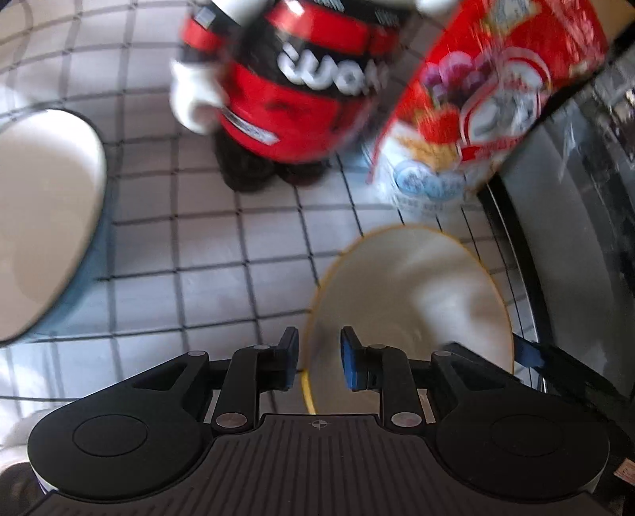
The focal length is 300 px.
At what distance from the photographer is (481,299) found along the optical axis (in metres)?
0.178

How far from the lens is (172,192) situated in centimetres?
19.5

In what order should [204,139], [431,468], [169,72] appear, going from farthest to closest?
1. [204,139]
2. [169,72]
3. [431,468]

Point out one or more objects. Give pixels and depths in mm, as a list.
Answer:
- grey appliance wall [572,222]: 216 mm
- red Calbee cereal bag [488,99]: 138 mm

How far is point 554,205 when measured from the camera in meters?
0.233

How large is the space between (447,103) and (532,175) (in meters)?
0.200

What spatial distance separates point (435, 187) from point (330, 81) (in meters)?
0.124

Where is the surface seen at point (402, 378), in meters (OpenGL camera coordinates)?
(0.024, -0.033, -0.079)

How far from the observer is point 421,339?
0.200 metres

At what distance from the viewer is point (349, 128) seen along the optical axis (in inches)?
6.23

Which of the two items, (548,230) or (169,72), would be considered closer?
(169,72)

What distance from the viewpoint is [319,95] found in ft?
0.412

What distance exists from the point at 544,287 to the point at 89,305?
0.409m

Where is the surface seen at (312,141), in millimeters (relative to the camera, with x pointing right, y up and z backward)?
(-3, 68, -158)

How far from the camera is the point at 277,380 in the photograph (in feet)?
0.315

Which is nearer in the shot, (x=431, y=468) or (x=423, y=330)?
(x=431, y=468)

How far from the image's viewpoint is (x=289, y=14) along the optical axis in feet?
0.297

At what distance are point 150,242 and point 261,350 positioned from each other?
0.133 metres
